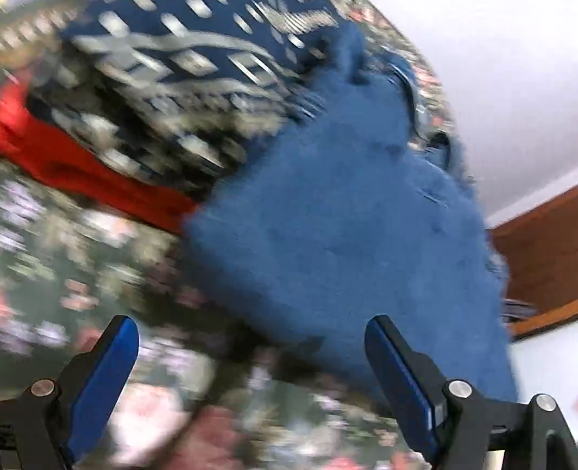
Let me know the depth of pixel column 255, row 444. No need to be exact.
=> 0.16 metres
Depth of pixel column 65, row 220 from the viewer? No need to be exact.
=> 0.15 metres
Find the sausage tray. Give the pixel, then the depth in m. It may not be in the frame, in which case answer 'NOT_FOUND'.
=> NOT_FOUND
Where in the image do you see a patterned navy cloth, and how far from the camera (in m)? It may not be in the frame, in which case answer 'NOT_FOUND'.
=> column 196, row 45, 0.12 metres
